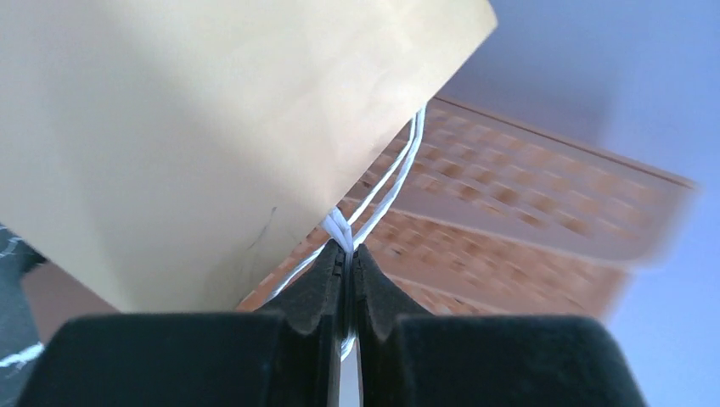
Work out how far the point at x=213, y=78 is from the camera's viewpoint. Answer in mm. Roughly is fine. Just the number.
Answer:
99
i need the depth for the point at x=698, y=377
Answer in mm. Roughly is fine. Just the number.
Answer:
313
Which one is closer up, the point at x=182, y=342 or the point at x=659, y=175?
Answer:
point at x=182, y=342
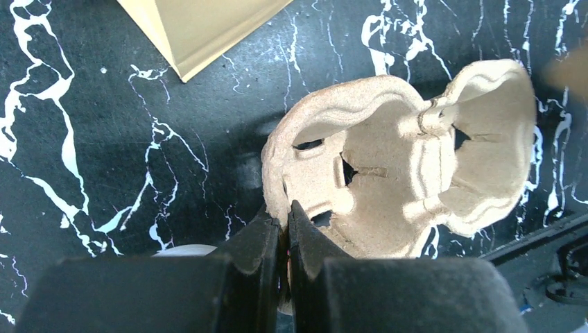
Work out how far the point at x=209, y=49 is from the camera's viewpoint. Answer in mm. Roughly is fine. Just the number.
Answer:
167
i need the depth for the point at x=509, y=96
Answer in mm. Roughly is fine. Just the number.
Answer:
185
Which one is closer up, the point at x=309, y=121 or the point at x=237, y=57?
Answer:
point at x=309, y=121
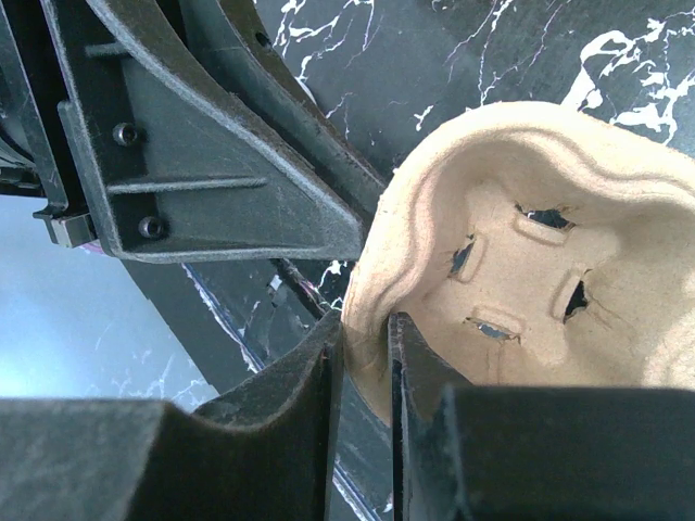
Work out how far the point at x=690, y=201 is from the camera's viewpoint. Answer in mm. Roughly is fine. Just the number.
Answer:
110
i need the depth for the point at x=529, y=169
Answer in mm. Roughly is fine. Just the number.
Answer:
127
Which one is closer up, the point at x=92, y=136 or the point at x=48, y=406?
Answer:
point at x=48, y=406
